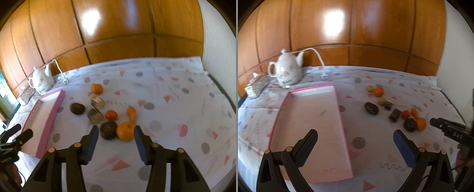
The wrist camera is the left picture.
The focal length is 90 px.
### Which of the shallow pink tray at (57, 103) or the small carrot at (132, 113) is the shorter distance from the camera? Tell me briefly.
That's the small carrot.

### Checking: how far is the dark oval fruit at (77, 108) from my camera right now, in centimeters? Tell me briefly.
Maybe 24.8 cm.

### Report the depth value at the red tomato at (111, 115). Give it in centimeters. Tell me briefly.
Depth: 21.6 cm.

### Estimate how far from the lens pixel (171, 141) is. Give it in centimeters. Tell me briefly.
The depth is 15.3 cm.

### depth of the dark round fruit at (108, 130)
Give it in centimeters. Tell me briefly.
It's 18.4 cm away.

